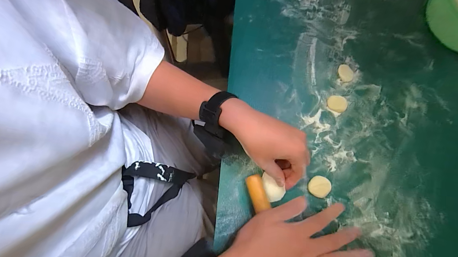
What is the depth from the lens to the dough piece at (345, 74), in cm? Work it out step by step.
Edge pixels: (345, 64), (345, 82)
True size across the line of sight ≈ 3.6 cm
Size in the image = 82 − 64 = 18 px
Focal length ≈ 200 px
Distance = focal length × true size ÷ size in the image = 200 × 3.6 ÷ 18 = 40.0 cm
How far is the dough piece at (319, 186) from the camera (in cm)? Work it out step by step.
Edge pixels: (307, 186), (331, 186)
True size across the line of sight ≈ 4.0 cm
Size in the image = 331 − 307 = 24 px
Distance = focal length × true size ÷ size in the image = 200 × 4.0 ÷ 24 = 33.3 cm
